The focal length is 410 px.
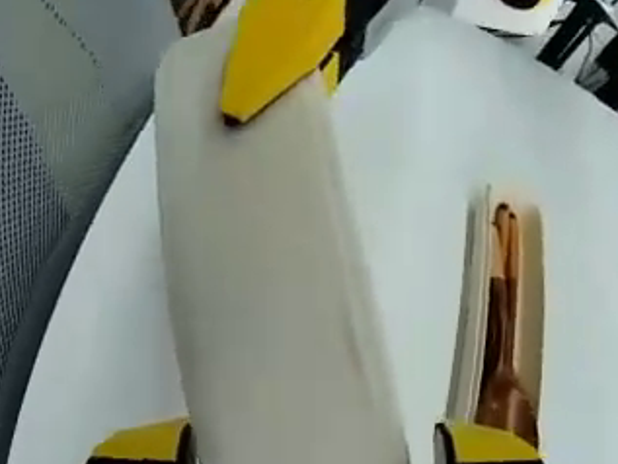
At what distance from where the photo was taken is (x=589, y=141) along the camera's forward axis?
40.3 cm

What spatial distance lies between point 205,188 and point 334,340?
53mm

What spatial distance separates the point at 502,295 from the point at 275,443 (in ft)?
0.645

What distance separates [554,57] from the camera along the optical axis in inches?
23.73

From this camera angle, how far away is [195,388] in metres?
0.097

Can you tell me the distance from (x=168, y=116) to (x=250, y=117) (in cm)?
2.8

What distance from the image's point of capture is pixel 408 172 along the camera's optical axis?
29.1cm

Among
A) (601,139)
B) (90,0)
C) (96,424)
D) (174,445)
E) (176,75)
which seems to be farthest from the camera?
(601,139)

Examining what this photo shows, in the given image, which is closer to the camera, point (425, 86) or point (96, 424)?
point (96, 424)

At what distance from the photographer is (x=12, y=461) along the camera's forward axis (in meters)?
0.141

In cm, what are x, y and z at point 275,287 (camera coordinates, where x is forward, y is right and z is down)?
(10.0, -0.8, 1.3)

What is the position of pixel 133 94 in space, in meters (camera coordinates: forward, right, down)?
(0.261, -0.123, -0.098)

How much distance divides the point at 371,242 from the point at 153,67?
0.667ft

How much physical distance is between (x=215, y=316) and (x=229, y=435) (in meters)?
0.030

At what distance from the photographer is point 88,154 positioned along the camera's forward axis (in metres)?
0.231

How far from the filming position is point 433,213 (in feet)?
0.910

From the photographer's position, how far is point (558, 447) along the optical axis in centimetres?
21.5

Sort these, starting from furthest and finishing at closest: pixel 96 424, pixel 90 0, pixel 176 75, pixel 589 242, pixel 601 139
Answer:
1. pixel 601 139
2. pixel 589 242
3. pixel 90 0
4. pixel 96 424
5. pixel 176 75

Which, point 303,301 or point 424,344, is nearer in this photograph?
point 303,301

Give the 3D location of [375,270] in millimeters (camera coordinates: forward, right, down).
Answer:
(244, 40, 23)

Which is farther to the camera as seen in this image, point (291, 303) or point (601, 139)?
point (601, 139)

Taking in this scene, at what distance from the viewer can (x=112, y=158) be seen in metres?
0.250

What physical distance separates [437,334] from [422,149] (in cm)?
14.6
